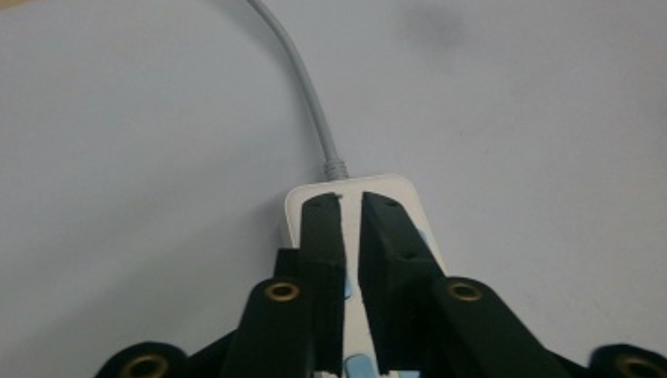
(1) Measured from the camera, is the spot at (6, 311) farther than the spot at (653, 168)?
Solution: no
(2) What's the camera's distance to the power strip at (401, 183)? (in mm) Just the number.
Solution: 213
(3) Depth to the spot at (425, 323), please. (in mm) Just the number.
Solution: 75
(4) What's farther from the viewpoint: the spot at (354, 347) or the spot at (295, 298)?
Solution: spot at (354, 347)
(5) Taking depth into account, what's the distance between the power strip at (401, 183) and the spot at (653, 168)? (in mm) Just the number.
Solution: 205
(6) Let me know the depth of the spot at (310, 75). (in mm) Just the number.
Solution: 271
